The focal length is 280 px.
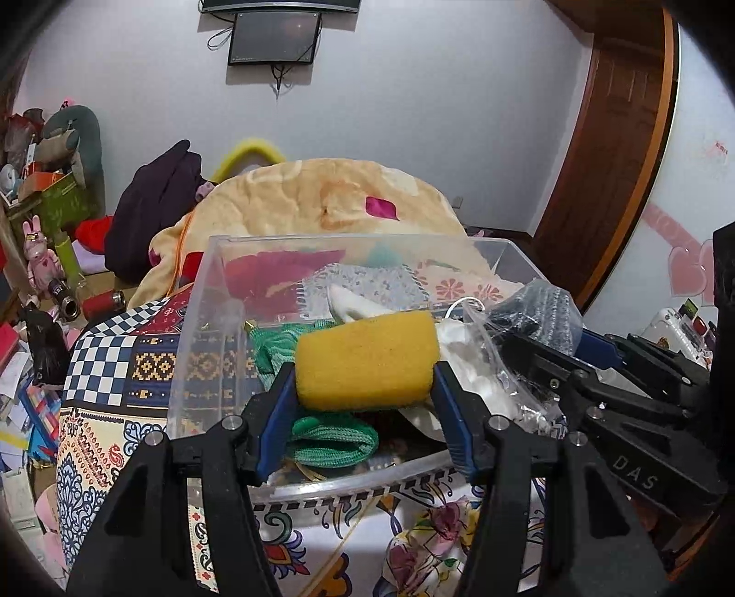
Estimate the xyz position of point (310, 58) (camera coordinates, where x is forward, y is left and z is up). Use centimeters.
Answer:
(90.6, 25.8, 106.7)

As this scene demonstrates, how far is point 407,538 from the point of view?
0.365 feet

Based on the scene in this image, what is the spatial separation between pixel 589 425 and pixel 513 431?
1.19 inches

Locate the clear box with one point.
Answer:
(216, 294)

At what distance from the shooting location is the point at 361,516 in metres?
0.12

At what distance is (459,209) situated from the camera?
1.80m

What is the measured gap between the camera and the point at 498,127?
1.43m

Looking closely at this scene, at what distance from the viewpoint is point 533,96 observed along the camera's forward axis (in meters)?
1.29

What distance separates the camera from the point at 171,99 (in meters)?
0.85

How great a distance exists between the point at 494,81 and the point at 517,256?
5.605 feet

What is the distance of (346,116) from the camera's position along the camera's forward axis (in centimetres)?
121.6

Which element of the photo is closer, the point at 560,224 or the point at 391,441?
the point at 391,441

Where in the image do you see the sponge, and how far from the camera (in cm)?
(365, 361), 10.9 cm

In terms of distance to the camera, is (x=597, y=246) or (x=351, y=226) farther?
(x=597, y=246)

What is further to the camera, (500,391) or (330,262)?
(330,262)

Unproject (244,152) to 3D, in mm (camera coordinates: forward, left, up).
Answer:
(1165, 609, 712)

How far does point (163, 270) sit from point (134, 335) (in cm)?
29.8

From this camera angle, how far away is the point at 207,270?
146 millimetres

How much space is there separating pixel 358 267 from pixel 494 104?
1.78m
